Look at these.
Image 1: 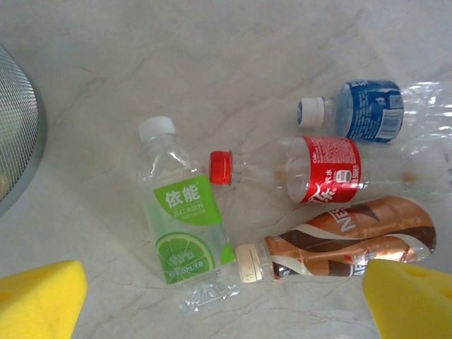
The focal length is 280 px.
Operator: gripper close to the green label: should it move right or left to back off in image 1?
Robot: right
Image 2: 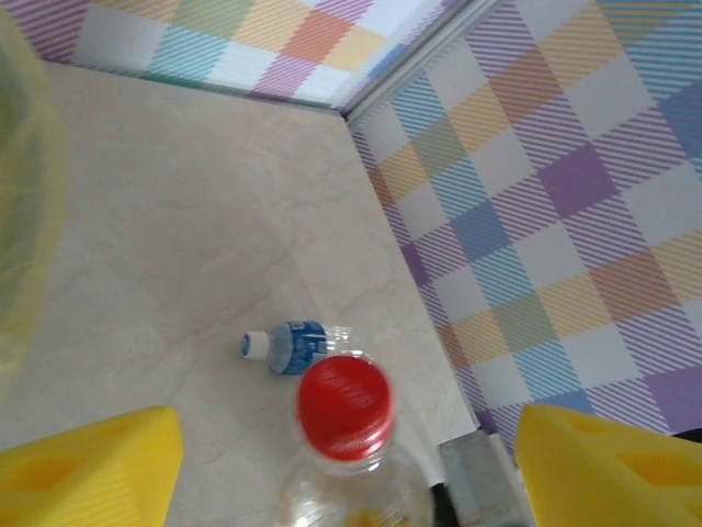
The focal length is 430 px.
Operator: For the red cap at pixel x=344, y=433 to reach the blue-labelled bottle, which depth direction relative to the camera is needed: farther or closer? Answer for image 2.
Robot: farther
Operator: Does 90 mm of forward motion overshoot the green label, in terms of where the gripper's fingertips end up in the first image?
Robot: no
